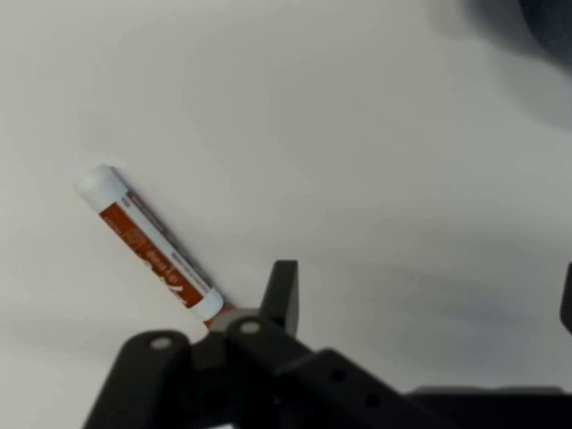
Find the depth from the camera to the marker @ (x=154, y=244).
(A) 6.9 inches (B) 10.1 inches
B
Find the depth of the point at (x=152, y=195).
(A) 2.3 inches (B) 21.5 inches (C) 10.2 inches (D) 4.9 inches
C
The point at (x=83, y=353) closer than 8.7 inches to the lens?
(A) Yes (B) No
B
